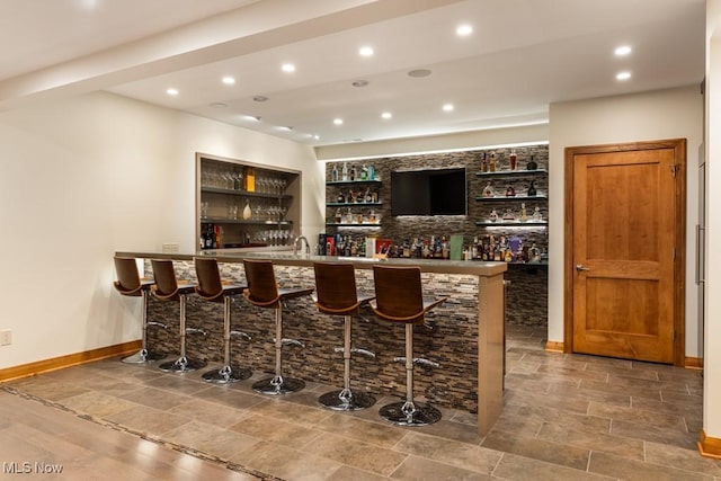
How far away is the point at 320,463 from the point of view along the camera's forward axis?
2.72m

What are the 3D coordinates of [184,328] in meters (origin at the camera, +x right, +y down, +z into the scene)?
(-1.74, 0.87, 4.64)

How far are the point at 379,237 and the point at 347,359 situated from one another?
4.41m

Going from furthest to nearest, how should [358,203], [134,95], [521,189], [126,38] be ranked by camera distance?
[358,203], [521,189], [134,95], [126,38]

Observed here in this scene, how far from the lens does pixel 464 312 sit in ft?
11.4

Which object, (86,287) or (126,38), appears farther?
(86,287)

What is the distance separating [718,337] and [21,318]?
17.8 ft

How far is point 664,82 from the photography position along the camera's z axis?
457 cm

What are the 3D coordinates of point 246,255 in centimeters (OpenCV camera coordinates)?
(-110, 14, 454)

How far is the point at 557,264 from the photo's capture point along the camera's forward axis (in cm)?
526

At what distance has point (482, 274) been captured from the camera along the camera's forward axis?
311 cm

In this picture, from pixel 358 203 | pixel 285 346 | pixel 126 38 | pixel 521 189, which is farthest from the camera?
pixel 358 203

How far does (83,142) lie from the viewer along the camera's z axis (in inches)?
187

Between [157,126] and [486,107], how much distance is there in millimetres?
3854

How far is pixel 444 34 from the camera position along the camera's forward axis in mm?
3455

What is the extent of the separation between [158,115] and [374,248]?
3.30 metres

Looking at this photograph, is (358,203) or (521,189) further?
(358,203)

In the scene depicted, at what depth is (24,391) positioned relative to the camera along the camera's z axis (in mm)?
3928

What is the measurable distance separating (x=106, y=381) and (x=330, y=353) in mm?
2037

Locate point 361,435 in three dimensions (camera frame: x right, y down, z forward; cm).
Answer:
(0, 128, 311)

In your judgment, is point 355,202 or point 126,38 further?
point 355,202

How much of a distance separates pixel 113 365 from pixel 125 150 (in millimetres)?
2274

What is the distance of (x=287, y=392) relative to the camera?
12.8 feet
